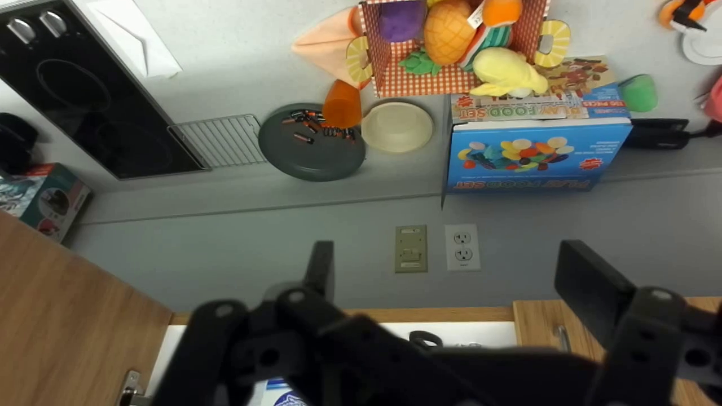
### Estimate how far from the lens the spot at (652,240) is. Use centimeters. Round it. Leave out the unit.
78

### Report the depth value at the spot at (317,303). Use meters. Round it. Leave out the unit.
0.11

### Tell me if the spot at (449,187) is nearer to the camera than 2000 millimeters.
Yes.

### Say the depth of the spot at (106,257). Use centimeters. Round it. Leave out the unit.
115

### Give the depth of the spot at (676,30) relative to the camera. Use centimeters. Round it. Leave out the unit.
68

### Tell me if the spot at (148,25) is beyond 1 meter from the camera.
No.

